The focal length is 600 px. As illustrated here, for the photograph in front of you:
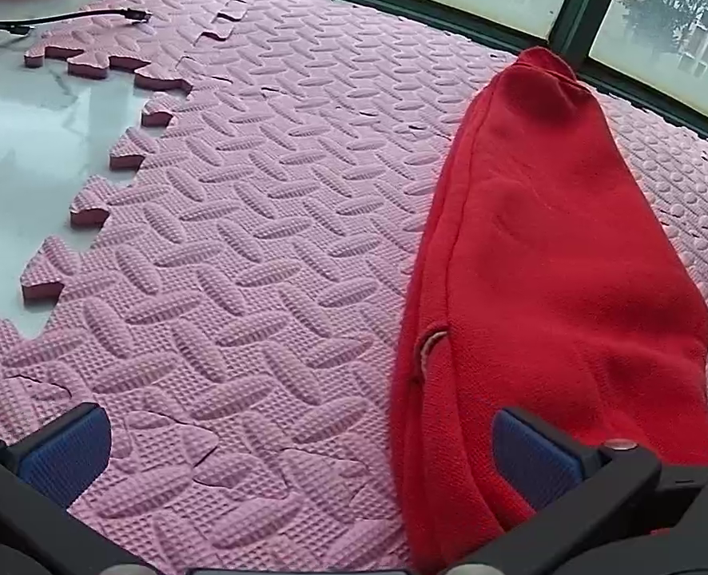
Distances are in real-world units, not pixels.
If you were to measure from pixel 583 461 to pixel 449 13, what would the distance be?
70.1 cm

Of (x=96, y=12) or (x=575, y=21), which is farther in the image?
(x=575, y=21)

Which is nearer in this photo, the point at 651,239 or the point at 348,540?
the point at 348,540

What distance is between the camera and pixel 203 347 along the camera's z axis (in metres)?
0.231

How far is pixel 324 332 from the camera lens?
0.258m

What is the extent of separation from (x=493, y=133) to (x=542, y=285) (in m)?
0.151

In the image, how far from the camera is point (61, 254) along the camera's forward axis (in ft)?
0.803

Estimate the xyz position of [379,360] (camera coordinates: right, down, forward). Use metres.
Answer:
(0.011, 0.031, 0.255)

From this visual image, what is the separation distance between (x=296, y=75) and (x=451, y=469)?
360 mm

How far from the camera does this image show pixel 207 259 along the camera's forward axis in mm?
271

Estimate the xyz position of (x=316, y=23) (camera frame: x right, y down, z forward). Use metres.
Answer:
(-0.034, -0.260, 0.545)

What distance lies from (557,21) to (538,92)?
32.3 centimetres

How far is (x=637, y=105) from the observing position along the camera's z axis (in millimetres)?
696

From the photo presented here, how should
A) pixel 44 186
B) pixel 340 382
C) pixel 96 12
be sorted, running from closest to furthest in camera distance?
pixel 340 382, pixel 44 186, pixel 96 12

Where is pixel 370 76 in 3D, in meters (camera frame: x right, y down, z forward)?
(0.016, -0.178, 0.481)

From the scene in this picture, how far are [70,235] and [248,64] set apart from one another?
9.27 inches

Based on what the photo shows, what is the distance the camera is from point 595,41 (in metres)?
0.706

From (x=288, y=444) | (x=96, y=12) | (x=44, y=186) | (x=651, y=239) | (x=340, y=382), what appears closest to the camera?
(x=288, y=444)

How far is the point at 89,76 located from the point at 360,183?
22.0 centimetres

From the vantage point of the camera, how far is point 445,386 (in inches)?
7.81

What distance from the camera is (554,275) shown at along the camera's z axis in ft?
0.987

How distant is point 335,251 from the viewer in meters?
0.302

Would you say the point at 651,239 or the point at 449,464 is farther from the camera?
the point at 651,239
